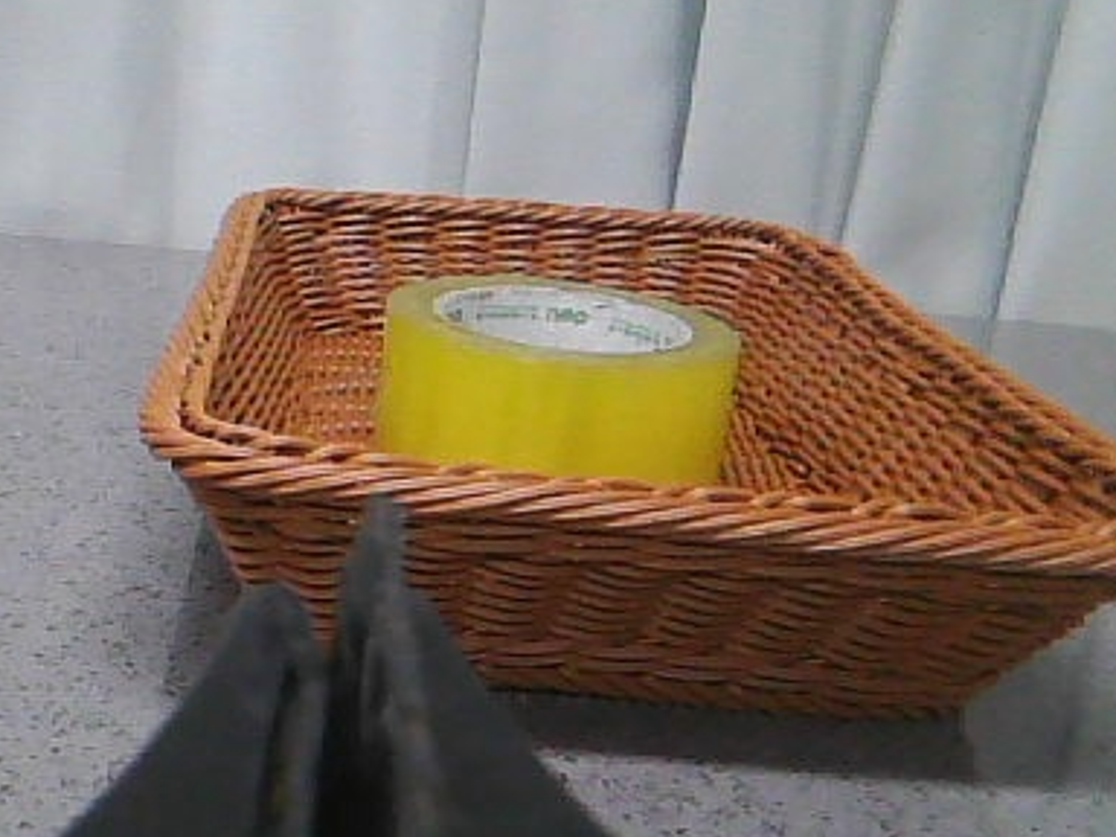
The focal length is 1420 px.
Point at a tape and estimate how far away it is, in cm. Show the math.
Pixel: (536, 373)
Endpoints: (385, 360), (732, 394)
Span in pixels = sqrt((732 - 385)^2 + (394 - 360)^2) = 349 px
Actual span: about 10.4 cm
Distance from the camera = focal length * actual span / span in pixels = 1420 * 10.4 / 349 = 42.3 cm
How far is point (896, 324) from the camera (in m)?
0.477
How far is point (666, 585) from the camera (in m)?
0.312
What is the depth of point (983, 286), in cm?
80.9
